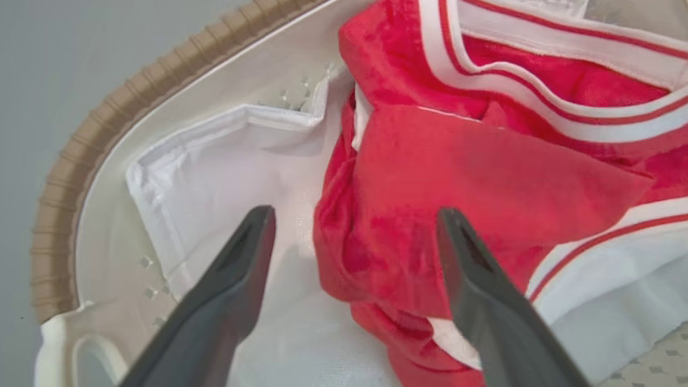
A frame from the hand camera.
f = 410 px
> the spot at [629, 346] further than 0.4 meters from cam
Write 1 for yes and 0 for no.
0
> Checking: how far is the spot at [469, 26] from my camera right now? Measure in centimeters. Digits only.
19.6
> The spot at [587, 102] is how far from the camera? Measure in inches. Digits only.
8.2
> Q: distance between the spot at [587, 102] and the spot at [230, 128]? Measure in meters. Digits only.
0.181
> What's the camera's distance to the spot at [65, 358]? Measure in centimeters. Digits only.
11.2
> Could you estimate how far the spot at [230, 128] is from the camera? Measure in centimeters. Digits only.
17.1
